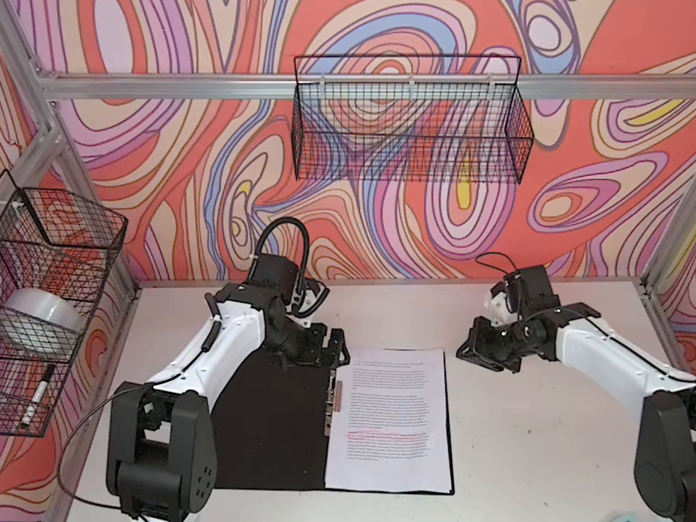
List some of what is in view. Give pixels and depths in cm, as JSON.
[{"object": "white tape roll", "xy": [44, 303], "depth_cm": 75.4}]
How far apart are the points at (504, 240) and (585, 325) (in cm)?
55.3
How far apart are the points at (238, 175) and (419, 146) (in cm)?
35.6
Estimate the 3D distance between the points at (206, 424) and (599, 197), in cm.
94.0
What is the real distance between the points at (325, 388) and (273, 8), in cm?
64.5
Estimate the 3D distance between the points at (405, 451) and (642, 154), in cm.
72.6
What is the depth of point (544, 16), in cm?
87.9
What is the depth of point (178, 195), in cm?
110.0
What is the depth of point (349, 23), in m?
0.876
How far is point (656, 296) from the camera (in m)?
1.286
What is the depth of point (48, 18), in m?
0.849
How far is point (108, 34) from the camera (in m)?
0.871
